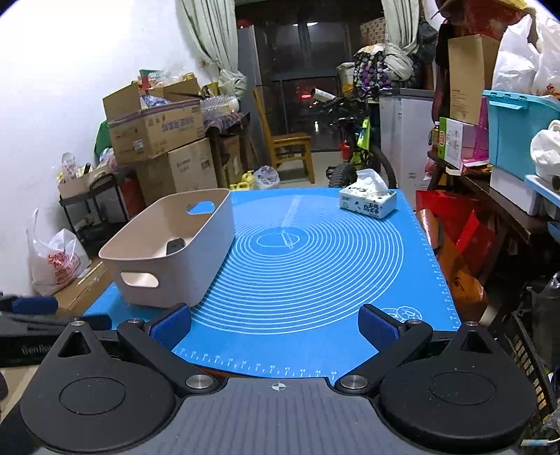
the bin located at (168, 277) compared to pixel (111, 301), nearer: the bin located at (168, 277)
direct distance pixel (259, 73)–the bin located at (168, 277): 261.9cm
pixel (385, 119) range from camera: 171.1cm
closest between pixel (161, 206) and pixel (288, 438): pixel (288, 438)
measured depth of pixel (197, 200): 63.3cm
